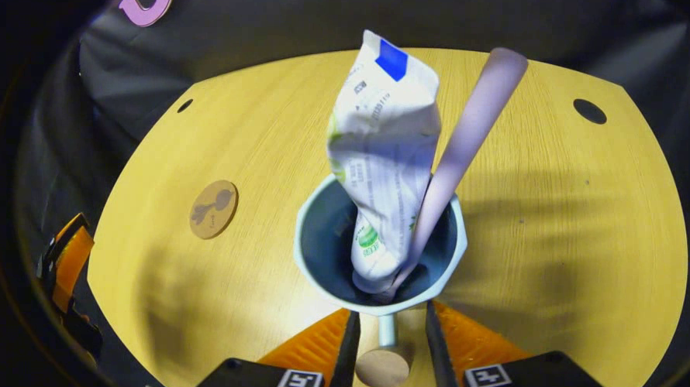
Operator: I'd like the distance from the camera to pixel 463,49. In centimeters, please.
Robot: Roughly 32 centimeters.
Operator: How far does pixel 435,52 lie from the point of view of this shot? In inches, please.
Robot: Roughly 13 inches.
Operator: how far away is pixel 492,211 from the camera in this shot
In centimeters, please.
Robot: Roughly 18 centimeters.
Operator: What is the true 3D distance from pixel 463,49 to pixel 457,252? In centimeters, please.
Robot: Roughly 42 centimeters.
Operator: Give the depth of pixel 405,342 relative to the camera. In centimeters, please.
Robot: Roughly 15 centimeters.
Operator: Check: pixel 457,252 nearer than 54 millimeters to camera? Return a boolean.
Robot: False
